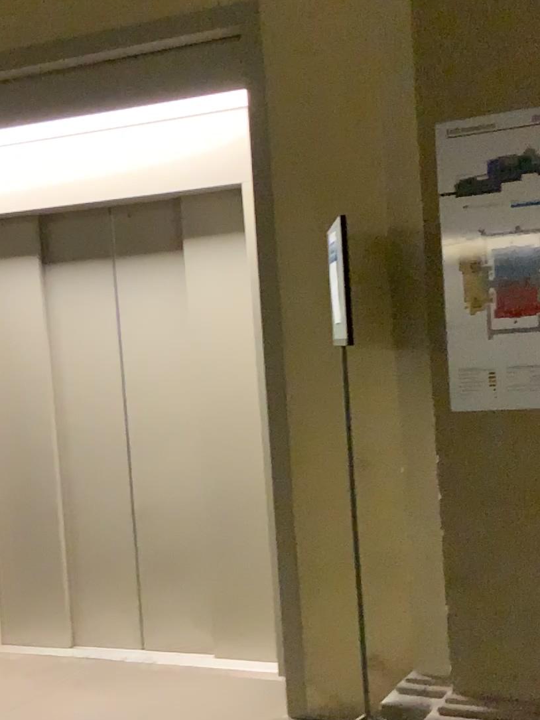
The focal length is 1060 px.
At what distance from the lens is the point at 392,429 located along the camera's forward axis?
3767 mm

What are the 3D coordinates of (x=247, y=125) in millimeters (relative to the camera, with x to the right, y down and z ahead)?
(-84, -897, 4075)

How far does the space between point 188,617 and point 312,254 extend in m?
1.94

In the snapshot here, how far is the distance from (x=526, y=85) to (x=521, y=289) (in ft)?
2.01

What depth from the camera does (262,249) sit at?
13.0 feet

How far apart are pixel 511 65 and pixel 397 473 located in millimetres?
1440

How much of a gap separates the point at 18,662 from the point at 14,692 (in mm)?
473

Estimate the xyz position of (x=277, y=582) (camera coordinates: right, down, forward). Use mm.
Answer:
(29, 844, 3977)

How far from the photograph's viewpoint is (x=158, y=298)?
4.87m

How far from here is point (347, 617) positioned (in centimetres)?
389

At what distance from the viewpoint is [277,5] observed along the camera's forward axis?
3.90 metres

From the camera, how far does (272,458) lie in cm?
393

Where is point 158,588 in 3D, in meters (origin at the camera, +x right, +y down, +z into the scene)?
(-0.52, 1.07, 4.94)

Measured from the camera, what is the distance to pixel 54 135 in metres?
4.67

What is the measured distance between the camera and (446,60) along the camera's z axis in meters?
3.29

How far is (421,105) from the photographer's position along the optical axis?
334cm
